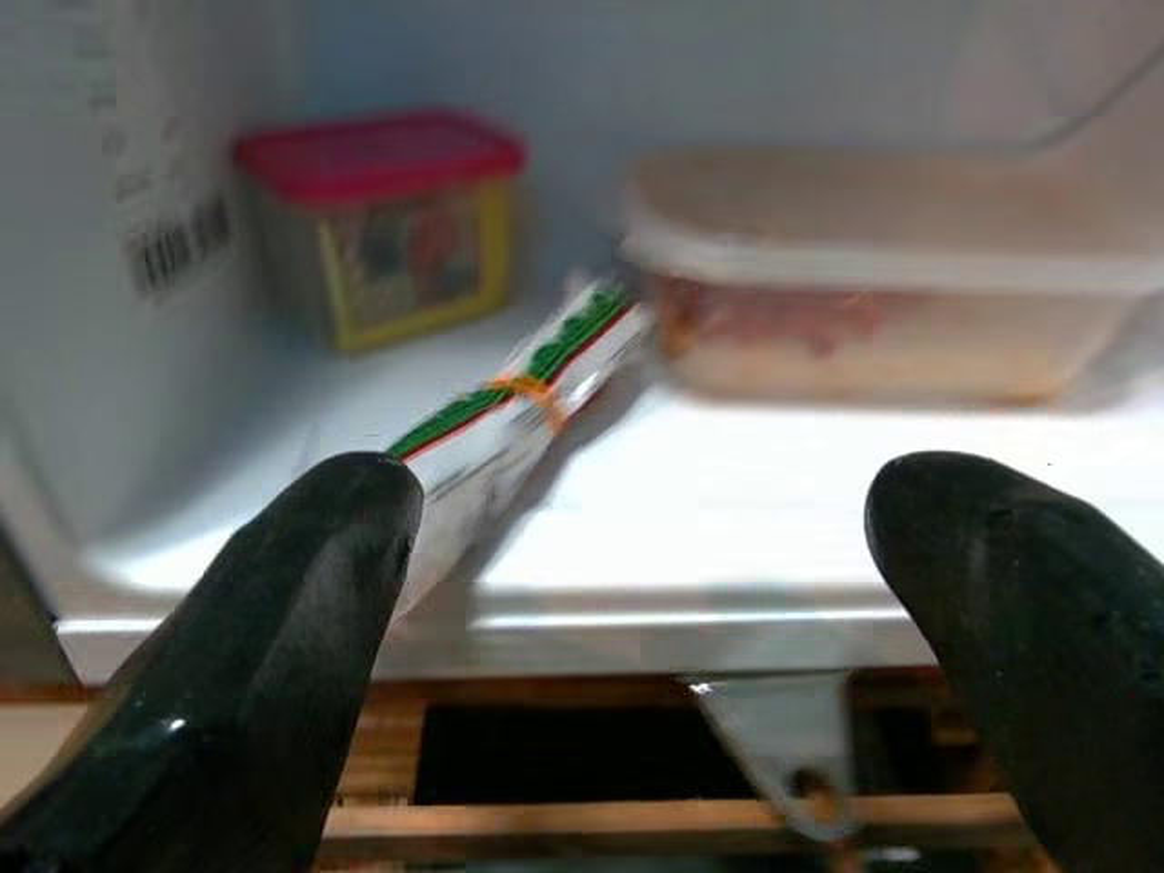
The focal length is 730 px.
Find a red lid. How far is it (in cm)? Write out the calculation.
Location: (459, 155)
Edge pixels: (254, 173), (517, 140)
Size in pixels = √((517 - 254)² + (173 - 140)²) = 265 px
Physical size ≈ 8.8 cm
Distance from the camera = focal length · physical size / size in pixels = 730 · 8.8 / 265 = 24.2 cm
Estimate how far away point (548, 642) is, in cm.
17.4
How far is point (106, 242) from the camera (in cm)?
16.5
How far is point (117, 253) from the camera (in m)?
0.169
